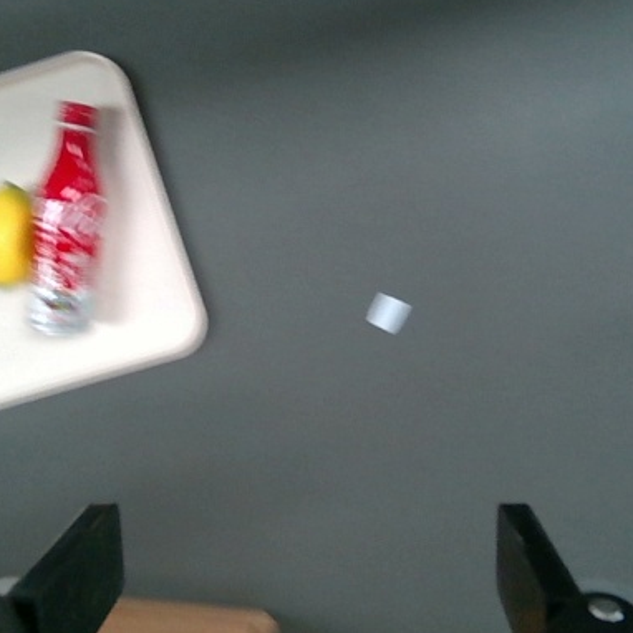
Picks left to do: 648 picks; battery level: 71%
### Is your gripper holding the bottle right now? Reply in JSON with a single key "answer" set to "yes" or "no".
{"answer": "no"}

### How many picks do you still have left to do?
There are 648 picks left to do.

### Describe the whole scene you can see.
A pale tray at the left holds a bottle with a red top and a yellow, lemon-like object that is partly cut off. A small white square piece lies by itself on the dark grey surface. Two dark gripper fingers show at the bottom corners, with the edge of a tan or brown object near the left one.

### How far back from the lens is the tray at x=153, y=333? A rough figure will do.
Roughly 57 centimetres from the viewpoint.

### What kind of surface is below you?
It is a plain, dark grey surface.

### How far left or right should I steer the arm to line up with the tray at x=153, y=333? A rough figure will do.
Roughly 16 centimetres left.

